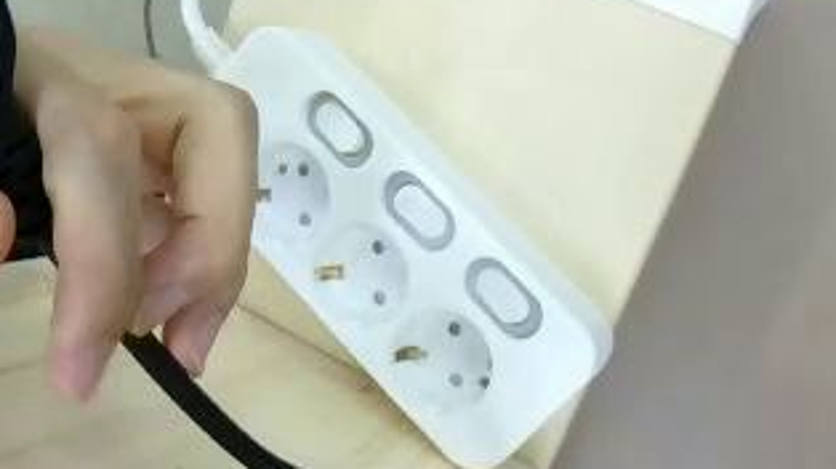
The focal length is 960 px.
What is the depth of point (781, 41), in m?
0.373
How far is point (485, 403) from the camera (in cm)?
33.2
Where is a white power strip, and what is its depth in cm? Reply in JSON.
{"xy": [477, 337], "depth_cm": 33.6}
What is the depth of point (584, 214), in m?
0.355
